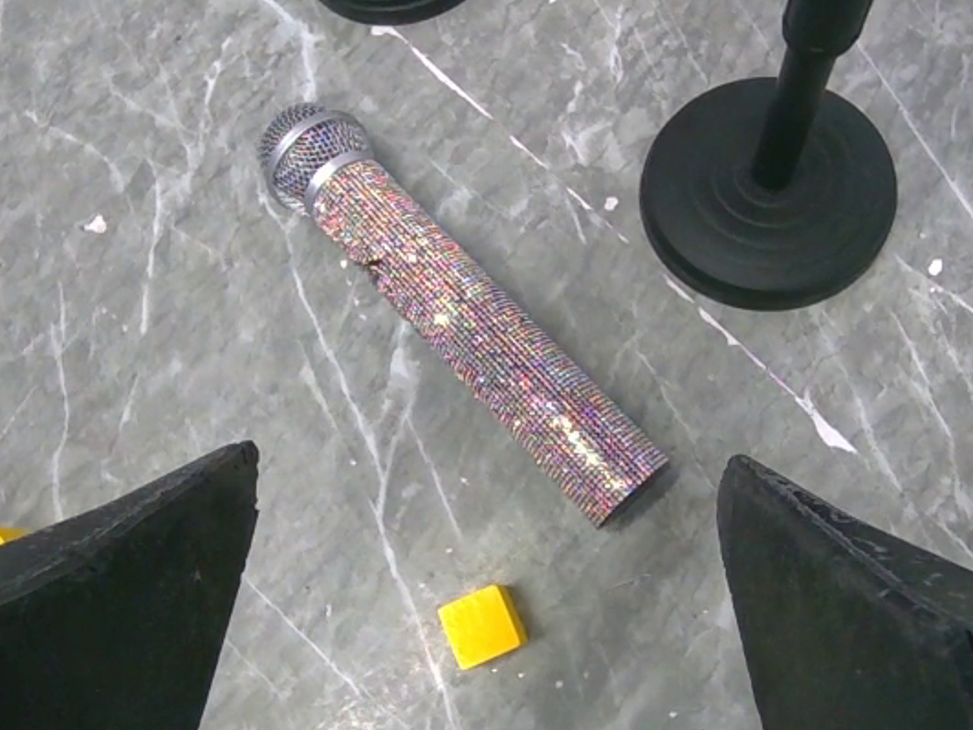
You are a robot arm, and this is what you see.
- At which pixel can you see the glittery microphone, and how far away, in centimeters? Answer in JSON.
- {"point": [468, 316], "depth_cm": 31.7}
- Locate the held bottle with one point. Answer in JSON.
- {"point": null}
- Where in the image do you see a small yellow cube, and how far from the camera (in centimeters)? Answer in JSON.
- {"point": [479, 628], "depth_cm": 29.3}
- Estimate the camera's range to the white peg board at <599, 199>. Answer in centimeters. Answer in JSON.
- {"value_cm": null}
